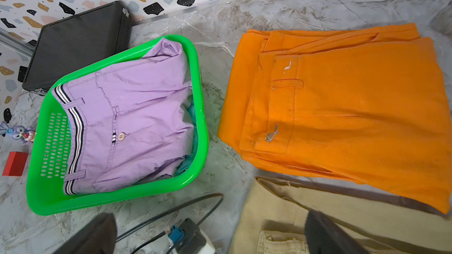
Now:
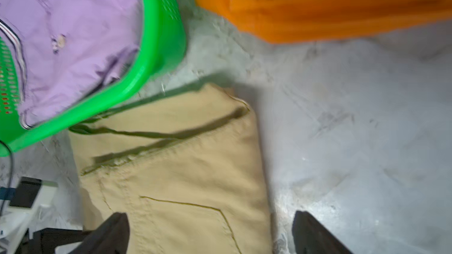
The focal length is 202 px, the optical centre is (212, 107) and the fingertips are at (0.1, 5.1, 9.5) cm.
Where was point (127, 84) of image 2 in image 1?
[185, 180]
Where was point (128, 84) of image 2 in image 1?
[185, 180]
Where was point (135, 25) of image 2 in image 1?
[184, 145]
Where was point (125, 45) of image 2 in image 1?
[178, 156]
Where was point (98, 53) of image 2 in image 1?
[159, 156]
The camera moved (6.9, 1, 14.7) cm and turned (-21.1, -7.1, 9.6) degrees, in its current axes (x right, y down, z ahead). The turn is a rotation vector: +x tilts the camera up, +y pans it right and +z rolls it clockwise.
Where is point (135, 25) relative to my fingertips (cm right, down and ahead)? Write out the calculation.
In image 1: (184, 145)
Lens distortion: small
Corrected for the turn = (184, 145) rotated by (21.1, 7.1, -9.6) degrees = (210, 72)
Shift in x = 210 - 135 = 75 px
Pixels from centre = 210 - 212 = -2 px
Depth = (focal length · move right - pixels from centre · move ahead) / shift = (202 · 6.9 - (-2) · 14.7) / 75 = (1393.8 - (-29.4)) / 75 = 1423.2 / 75 = 19.0 cm
Right of the camera ≈ -7.2 cm
Down from the camera ≈ -7.2 cm
From the fingertips = (right, down, depth) - fingertips = (-7.2, -7.2, 19.0) - (0.1, 5.1, 9.5) = (-7.3, -12.3, 9.5) cm
Between the fingers? no
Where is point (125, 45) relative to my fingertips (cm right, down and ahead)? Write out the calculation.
In image 1: (178, 156)
Lens distortion: small
Corrected for the turn = (178, 156) rotated by (21.1, 7.1, -9.6) degrees = (206, 83)
Shift in x = 206 - 125 = 81 px
Pixels from centre = 206 - 212 = -6 px
Depth = (focal length · move right - pixels from centre · move ahead) / shift = (202 · 6.9 - (-6) · 14.7) / 81 = (1393.8 - (-88.2)) / 81 = 1482 / 81 = 18.3 cm
Right of the camera ≈ -7.9 cm
Down from the camera ≈ -5.3 cm
From the fingertips = (right, down, depth) - fingertips = (-7.9, -5.3, 18.3) - (0.1, 5.1, 9.5) = (-8.0, -10.4, 8.8) cm
Between the fingers? no
